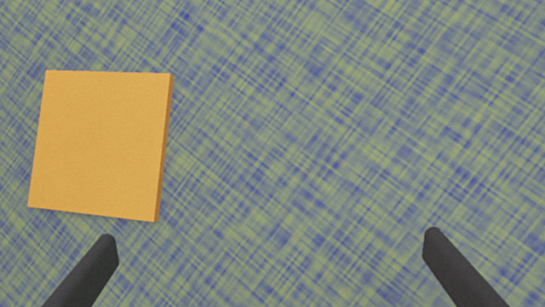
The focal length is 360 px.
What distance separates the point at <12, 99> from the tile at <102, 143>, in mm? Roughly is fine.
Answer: About 79mm
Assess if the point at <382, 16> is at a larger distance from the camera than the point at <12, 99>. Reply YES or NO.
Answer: NO
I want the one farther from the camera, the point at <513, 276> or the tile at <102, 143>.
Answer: The tile at <102, 143>
